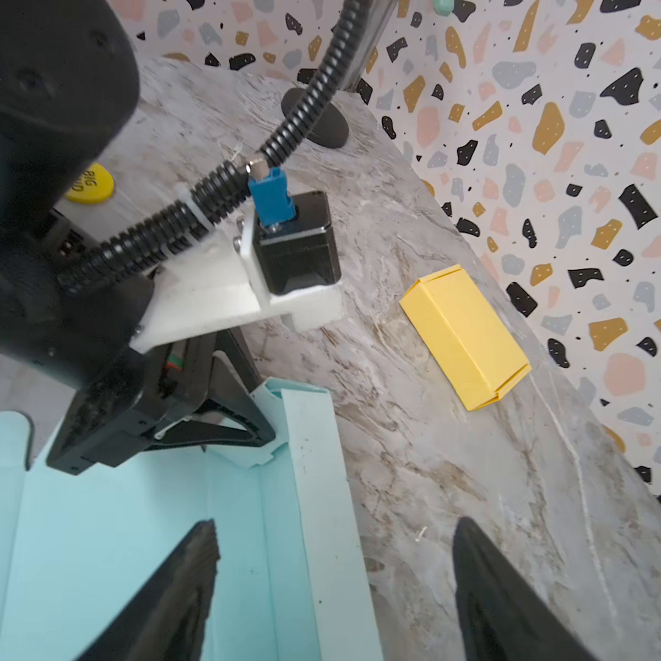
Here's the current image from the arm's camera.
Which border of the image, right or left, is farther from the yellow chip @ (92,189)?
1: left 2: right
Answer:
2
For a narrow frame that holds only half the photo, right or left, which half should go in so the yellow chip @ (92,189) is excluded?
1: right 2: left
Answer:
1
